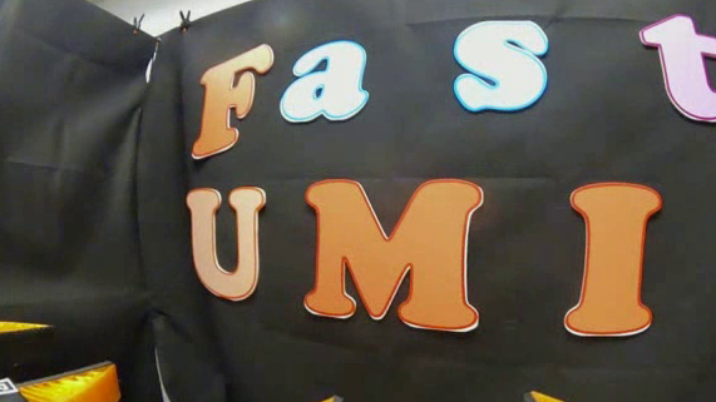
Give the depth of the spot at x=138, y=318 relative to the camera.
[A] 62.6 centimetres
[B] 205.3 centimetres
[C] 113.4 centimetres
[D] 371.7 centimetres
Answer:
[C] 113.4 centimetres
Less than 200 centimetres between the lens and the spot at x=192, y=134?
[A] No
[B] Yes
Answer:
[B] Yes
If I'm looking through this camera, how far away is the spot at x=477, y=313?
[A] 97.5 centimetres
[B] 47.2 centimetres
[C] 67.8 centimetres
Answer:
[C] 67.8 centimetres
How far off is the spot at x=623, y=158 from whoever took this picture?
[A] 107.8 centimetres
[B] 34.3 centimetres
[C] 60.8 centimetres
[D] 191.1 centimetres
Answer:
[C] 60.8 centimetres
Based on this photo, what's the distance between the spot at x=314, y=268 and the spot at x=598, y=304?
[A] 81.7 centimetres
[B] 116.5 centimetres
[C] 40.1 centimetres
[D] 57.2 centimetres
Answer:
[D] 57.2 centimetres
Is the spot at x=645, y=347 nearer to the camera than the spot at x=314, y=268, or the other way round?
[A] the spot at x=645, y=347
[B] the spot at x=314, y=268
Answer:
[A] the spot at x=645, y=347
